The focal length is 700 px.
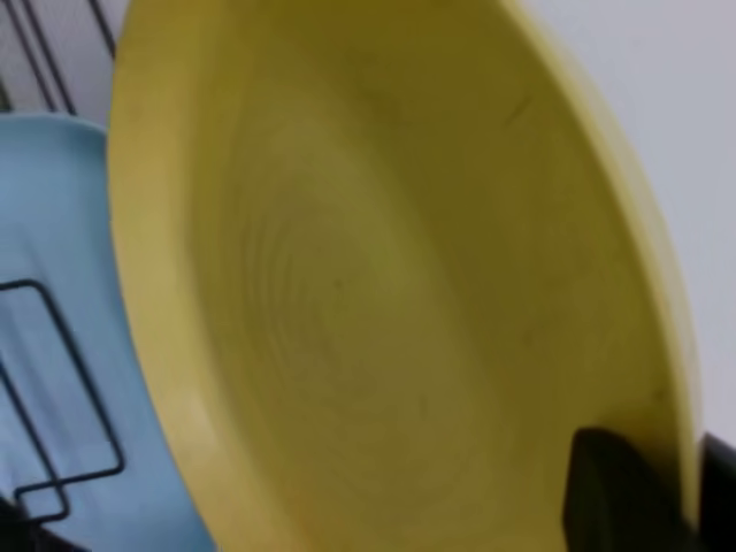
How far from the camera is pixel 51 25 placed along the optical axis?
371mm
